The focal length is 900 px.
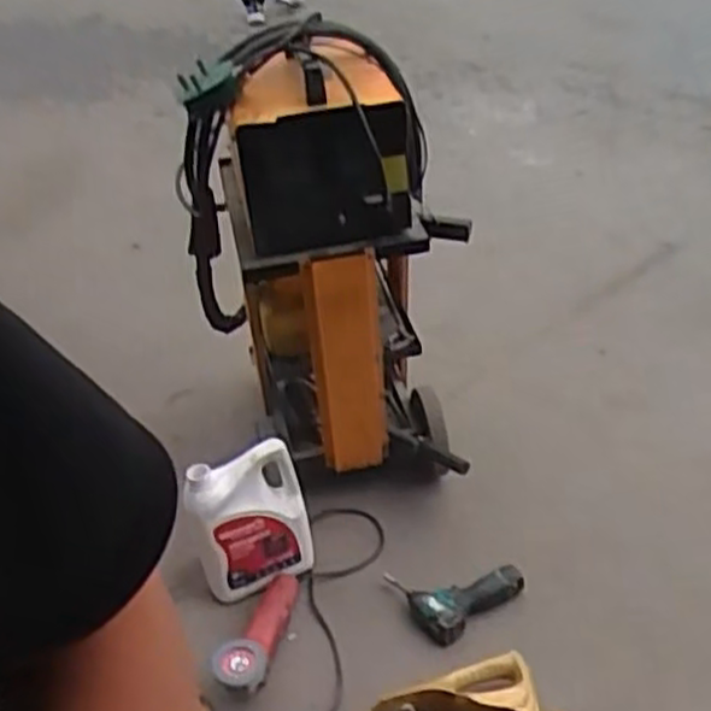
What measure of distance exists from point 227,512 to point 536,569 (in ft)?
2.078

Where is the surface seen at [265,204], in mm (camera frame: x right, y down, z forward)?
(-156, -262, 1575)

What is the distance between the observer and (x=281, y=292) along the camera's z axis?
1.662m

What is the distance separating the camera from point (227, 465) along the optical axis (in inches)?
62.50

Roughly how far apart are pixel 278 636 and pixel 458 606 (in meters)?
0.329

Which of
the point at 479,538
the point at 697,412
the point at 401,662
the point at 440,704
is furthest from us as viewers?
the point at 697,412

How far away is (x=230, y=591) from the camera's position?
1.655 metres

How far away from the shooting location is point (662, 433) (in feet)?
6.632

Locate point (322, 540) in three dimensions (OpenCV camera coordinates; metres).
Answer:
(-0.066, 0.368, 1.780)

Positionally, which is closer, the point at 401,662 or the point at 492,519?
the point at 401,662

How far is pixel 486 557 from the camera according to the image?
70.18 inches

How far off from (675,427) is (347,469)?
29.91 inches

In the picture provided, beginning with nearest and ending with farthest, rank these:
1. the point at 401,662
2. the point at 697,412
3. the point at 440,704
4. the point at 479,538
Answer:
the point at 440,704 < the point at 401,662 < the point at 479,538 < the point at 697,412

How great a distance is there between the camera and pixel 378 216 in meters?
1.533

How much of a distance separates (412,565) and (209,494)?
45.7 cm

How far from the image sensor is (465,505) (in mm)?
1842

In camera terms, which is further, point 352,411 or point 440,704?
point 352,411

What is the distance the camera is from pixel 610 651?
158.1 centimetres

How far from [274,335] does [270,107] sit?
50.0 centimetres

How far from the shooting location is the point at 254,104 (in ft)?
4.753

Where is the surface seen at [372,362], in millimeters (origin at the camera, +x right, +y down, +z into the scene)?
(34, 13, 1752)

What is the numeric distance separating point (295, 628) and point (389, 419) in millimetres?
465

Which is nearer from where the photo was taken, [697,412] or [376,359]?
[376,359]
